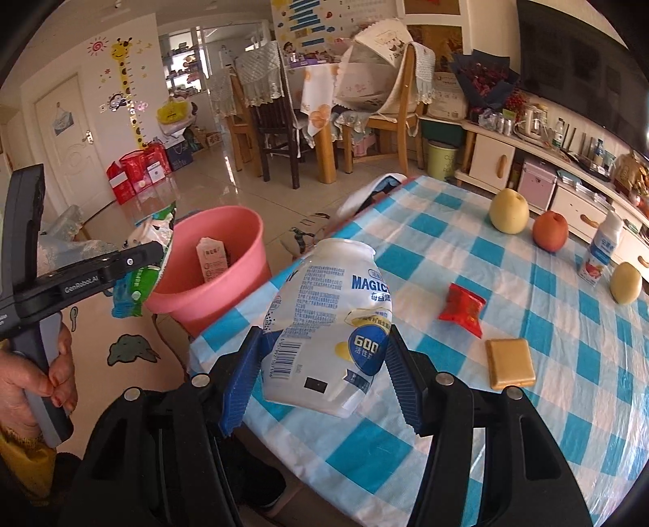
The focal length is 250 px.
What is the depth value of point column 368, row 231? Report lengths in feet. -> Close to 1.3ft.
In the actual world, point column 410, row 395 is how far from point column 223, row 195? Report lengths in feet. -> 6.4ft
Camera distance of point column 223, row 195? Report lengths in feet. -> About 5.7ft.
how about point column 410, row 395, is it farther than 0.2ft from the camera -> yes
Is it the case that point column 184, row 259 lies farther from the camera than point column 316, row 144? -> no
